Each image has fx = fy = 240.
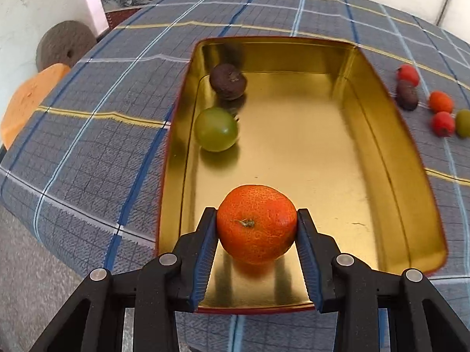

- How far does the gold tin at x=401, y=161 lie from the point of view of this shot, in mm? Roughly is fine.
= 168
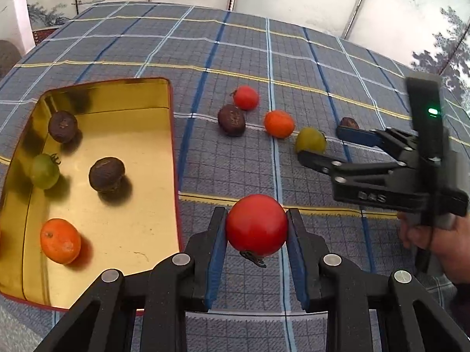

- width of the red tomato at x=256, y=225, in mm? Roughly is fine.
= 29
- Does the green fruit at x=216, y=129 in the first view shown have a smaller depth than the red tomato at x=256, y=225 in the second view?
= No.
